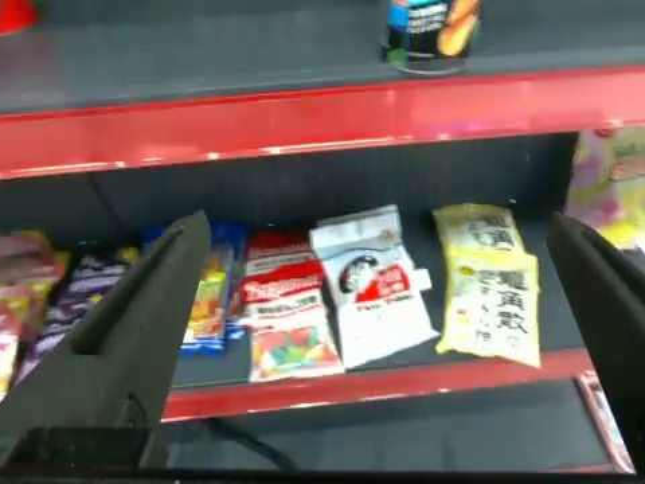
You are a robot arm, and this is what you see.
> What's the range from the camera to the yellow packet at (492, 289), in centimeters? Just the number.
65.1
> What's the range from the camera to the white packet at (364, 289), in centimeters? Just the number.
63.9
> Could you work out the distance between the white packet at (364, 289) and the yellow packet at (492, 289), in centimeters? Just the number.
18.9
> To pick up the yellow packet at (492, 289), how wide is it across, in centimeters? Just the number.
12.6
